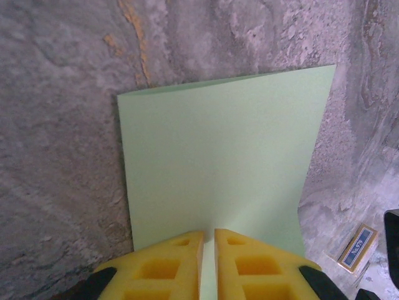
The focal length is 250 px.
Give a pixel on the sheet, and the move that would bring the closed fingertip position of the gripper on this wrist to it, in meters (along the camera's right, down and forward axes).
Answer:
(224, 162), offset (0.006, -0.031, -0.010)

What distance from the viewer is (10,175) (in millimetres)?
45

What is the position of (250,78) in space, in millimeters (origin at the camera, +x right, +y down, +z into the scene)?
(15, -22, 75)

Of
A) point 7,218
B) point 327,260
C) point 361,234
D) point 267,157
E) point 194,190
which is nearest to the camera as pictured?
point 7,218

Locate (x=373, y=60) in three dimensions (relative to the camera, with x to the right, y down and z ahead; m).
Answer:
(0.092, -0.048, 0.130)

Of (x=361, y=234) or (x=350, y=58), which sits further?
(x=361, y=234)

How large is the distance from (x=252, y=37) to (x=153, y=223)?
62 millimetres

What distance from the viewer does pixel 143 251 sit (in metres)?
0.073

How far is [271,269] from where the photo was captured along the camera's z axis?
0.068 m

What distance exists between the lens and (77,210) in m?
0.057

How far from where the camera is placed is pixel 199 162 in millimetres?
75

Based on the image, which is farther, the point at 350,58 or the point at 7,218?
the point at 350,58

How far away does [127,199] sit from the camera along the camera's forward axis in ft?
0.212

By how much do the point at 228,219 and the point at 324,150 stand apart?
7.3cm

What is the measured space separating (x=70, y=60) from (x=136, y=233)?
1.90 inches

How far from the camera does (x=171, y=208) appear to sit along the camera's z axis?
2.96 inches

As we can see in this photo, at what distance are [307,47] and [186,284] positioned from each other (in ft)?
0.282

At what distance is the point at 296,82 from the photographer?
3.57 inches
